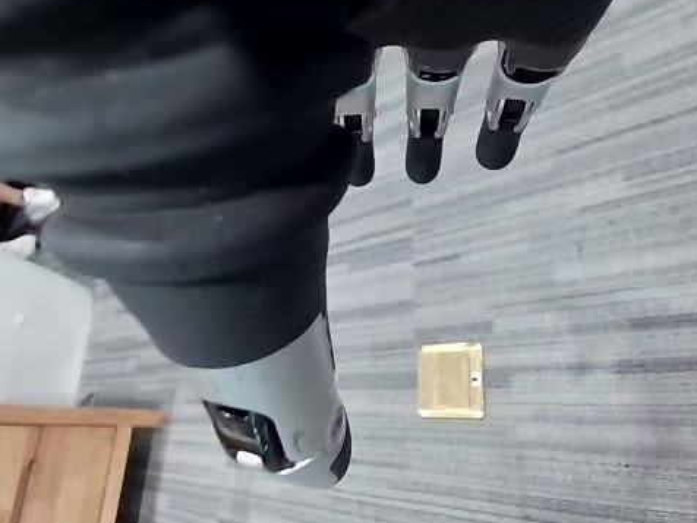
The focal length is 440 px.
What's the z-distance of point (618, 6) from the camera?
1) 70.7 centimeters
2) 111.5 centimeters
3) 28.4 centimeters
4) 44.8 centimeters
1)

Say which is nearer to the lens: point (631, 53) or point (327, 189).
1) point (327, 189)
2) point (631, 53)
1)

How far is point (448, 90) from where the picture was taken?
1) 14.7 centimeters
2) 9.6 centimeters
1)

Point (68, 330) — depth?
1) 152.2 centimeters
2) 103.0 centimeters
1)

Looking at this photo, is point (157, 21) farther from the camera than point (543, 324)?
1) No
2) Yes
1)

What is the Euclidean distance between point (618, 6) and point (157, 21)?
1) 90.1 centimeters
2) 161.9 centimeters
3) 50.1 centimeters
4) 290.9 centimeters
1)

